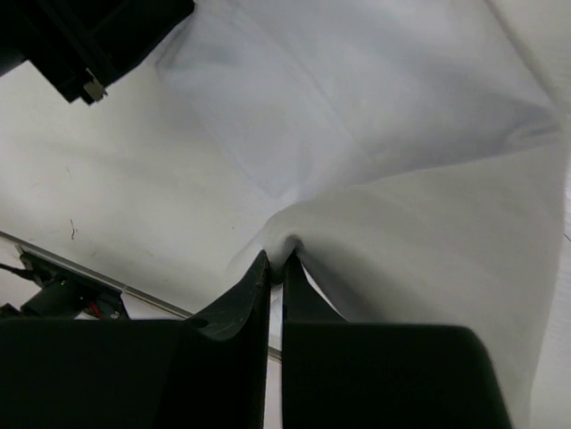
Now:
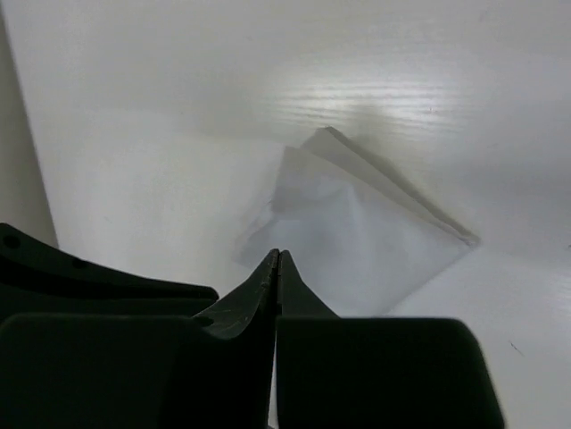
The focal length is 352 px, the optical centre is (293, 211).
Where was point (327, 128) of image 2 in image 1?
out of view
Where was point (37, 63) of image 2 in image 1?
out of view
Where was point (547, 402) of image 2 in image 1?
out of view
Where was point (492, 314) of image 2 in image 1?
[544, 184]
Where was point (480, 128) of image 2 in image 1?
out of view
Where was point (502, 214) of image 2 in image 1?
out of view
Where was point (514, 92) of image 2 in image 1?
out of view
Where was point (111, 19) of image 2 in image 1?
out of view
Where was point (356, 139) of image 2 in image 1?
out of view
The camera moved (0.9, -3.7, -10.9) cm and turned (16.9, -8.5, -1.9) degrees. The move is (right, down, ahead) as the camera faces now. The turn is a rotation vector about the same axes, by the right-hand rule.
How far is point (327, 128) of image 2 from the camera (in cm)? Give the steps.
Match in image 1: out of view, so can't triangulate
Depth by eye: about 29.7 cm
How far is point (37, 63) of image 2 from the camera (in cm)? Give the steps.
Match in image 1: out of view, so can't triangulate
Depth by eye: about 50.0 cm
